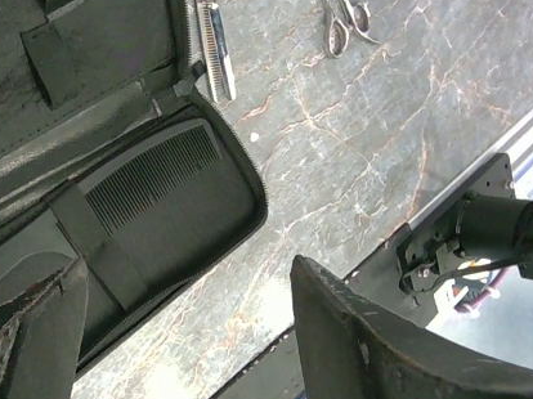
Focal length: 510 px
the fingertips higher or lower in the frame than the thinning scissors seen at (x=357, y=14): Lower
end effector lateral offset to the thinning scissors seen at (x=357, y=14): Right: 132 mm
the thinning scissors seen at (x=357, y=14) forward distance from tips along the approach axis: 291 mm
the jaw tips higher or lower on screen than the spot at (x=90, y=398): Higher
